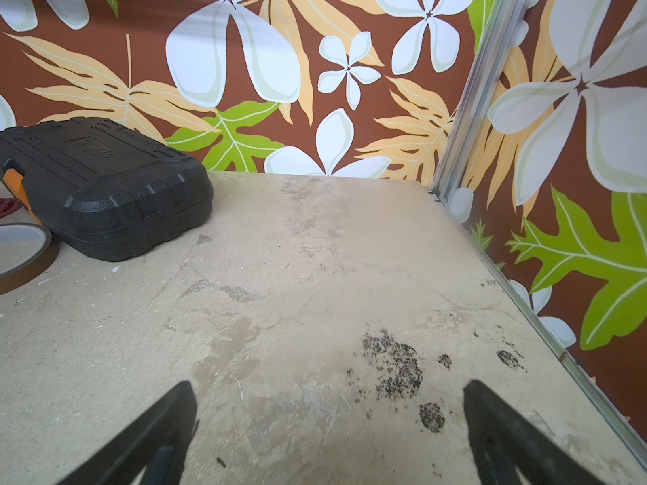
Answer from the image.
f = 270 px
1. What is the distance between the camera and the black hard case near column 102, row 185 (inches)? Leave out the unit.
10.0
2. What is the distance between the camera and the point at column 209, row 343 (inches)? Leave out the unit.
8.7
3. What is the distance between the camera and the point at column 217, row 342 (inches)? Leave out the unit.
8.7
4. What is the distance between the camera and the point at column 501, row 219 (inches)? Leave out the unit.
15.9
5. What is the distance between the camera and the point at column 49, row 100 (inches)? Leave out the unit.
15.5
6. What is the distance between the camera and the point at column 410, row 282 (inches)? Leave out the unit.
11.6
